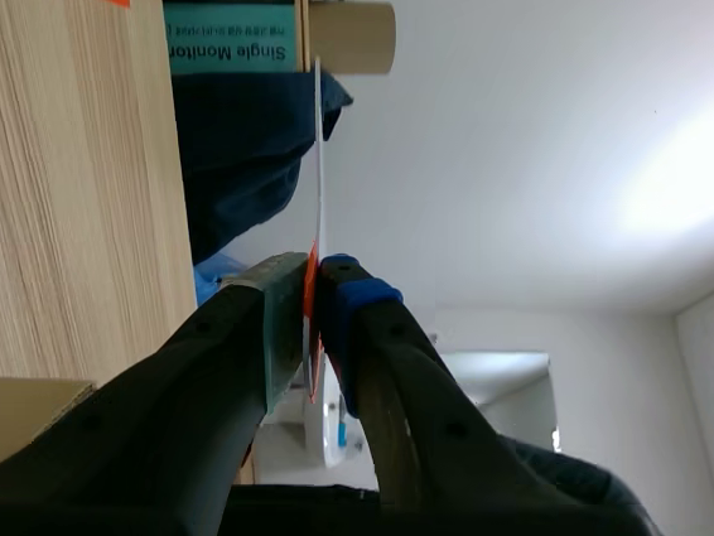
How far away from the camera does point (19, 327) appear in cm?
26.0

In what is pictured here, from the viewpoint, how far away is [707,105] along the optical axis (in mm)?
1201

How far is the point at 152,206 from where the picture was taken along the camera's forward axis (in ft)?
1.344

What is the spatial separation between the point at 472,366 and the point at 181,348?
8.671 feet

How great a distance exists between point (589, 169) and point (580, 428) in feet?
4.898

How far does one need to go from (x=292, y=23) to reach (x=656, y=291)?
2.323 m

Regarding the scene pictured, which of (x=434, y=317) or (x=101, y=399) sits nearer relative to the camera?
(x=101, y=399)

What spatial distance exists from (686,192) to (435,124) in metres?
0.870

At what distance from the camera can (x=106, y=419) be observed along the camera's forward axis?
64 millimetres

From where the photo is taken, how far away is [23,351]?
10.35 inches

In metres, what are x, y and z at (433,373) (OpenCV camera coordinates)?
(0.012, 0.017, 0.078)

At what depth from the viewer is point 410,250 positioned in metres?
2.010

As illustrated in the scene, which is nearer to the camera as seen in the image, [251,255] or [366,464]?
[251,255]

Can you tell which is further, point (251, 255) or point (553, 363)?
point (553, 363)

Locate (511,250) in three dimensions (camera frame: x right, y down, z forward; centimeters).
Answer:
(61.7, -7.1, 196.3)

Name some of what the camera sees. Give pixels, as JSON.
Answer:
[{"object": "white disc", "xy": [318, 149]}]

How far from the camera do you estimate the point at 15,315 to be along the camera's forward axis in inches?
10.12

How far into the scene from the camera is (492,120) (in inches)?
51.33
